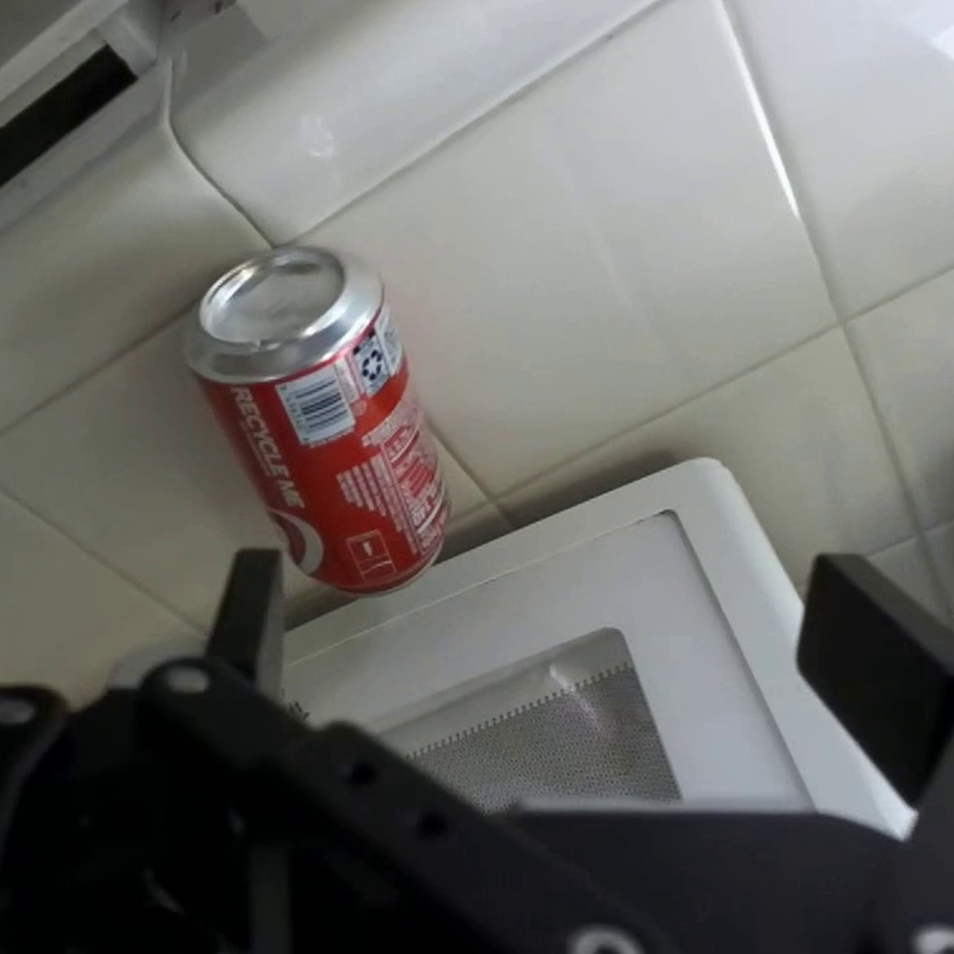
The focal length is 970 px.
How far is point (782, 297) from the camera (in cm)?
35.9
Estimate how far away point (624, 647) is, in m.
0.35
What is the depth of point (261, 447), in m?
0.30
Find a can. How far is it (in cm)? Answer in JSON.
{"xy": [341, 451], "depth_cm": 29.6}
